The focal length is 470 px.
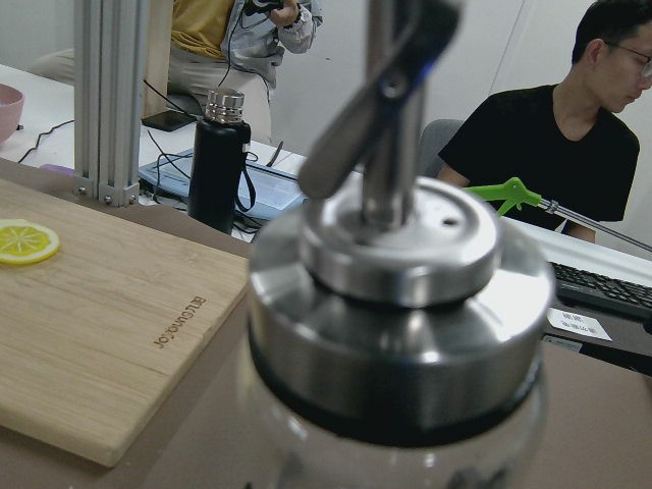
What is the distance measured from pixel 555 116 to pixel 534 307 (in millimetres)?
1231

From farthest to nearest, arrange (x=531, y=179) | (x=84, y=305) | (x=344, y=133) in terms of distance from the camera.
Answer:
(x=531, y=179)
(x=84, y=305)
(x=344, y=133)

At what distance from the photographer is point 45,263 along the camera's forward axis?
15.61 inches

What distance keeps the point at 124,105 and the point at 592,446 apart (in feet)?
1.745

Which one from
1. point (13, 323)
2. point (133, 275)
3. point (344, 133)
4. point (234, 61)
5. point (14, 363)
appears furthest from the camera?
point (234, 61)

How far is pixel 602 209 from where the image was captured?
130.1cm

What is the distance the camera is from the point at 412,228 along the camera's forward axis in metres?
0.175

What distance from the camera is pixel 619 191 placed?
4.211 feet

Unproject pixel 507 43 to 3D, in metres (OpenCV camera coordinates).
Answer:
(0.792, -0.876, 2.063)

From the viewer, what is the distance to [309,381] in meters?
0.168

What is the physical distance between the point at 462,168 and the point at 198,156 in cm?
87.7

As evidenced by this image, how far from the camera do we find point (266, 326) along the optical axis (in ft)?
0.576

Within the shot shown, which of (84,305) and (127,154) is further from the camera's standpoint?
(127,154)

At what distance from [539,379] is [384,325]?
32.7 centimetres

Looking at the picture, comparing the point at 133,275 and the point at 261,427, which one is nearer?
the point at 261,427

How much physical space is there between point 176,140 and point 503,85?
1.611 m

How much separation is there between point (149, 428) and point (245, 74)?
137.2 centimetres

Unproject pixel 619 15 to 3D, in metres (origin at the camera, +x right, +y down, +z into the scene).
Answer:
(0.664, -0.516, 1.062)

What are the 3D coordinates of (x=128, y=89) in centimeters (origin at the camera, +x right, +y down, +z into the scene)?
(-20.3, -15.7, 48.1)

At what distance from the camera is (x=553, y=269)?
2.808 feet

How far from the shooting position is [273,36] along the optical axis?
1.531m

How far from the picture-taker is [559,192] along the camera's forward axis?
4.197 feet

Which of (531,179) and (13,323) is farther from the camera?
(531,179)
